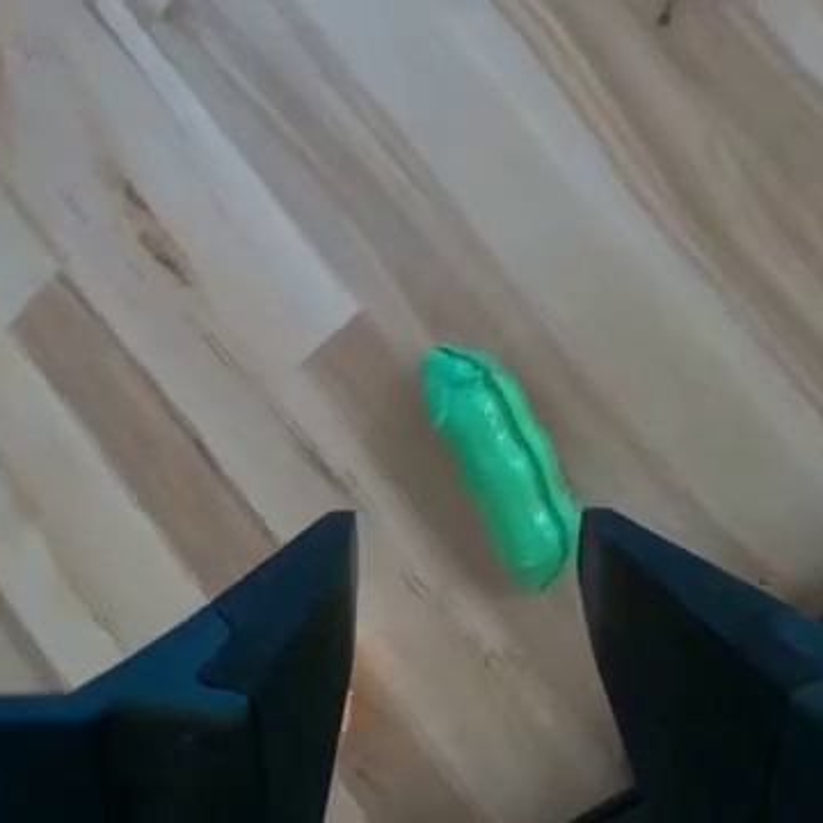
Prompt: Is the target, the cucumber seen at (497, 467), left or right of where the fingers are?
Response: right

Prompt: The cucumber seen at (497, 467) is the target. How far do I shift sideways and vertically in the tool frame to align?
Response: 20 millimetres to the right; 49 millimetres down

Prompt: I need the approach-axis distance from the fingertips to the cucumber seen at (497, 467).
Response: 133 millimetres

